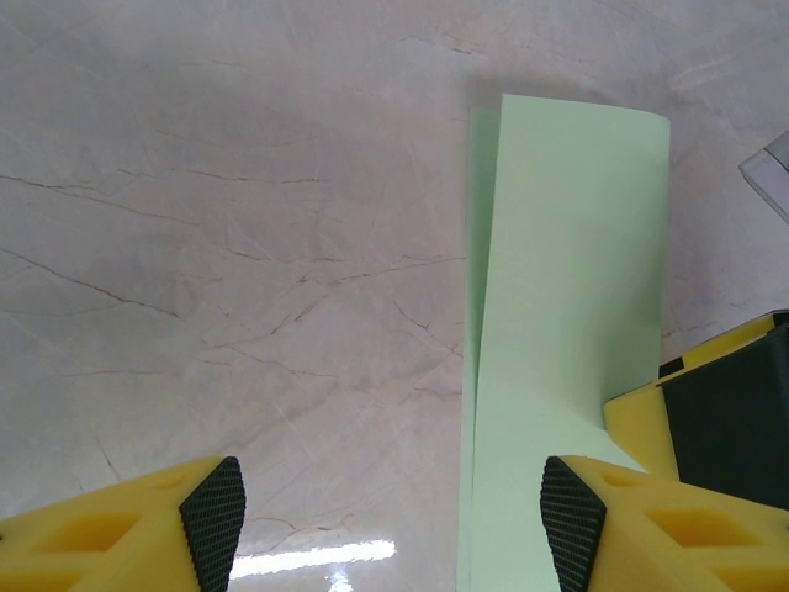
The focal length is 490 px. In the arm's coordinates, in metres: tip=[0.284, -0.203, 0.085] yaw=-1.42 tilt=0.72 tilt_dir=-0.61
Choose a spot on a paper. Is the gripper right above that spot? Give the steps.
Paper: at (567, 310)
Where the gripper would land: (278, 419)
Offset right in the picture ~ 0.120 m
Offset up in the picture ~ 0.033 m
Picture right, in the arm's axes = (cos(yaw), sin(yaw)) = (cos(-1.42), sin(-1.42)) = (0.150, -0.989)
Picture up, in the arm's axes = (-sin(yaw), cos(yaw)) = (0.989, 0.150)
Move = offset right * picture right + offset up * picture up = 0.120 * (0.150, -0.989) + 0.033 * (0.989, 0.150) = (0.051, -0.114) m
Goal = tip + move = (0.284, -0.203) + (0.051, -0.114) = (0.335, -0.317) m
Length of the move = sqrt(0.051**2 + (-0.114)**2) = 0.125 m
Lined up (within 0.02 m)? 0.125 >= 0.02, so no
